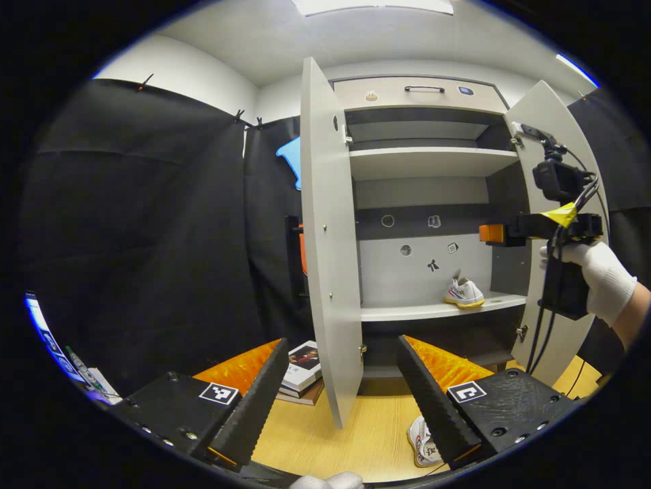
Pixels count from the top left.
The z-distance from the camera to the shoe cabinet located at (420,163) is fifty-two centimetres.
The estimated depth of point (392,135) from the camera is sixty-three centimetres.
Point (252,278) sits one hundred eight centimetres from the camera.
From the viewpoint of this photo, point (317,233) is twenty-four centimetres away.
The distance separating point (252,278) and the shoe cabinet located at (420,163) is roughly ninety-seven centimetres.
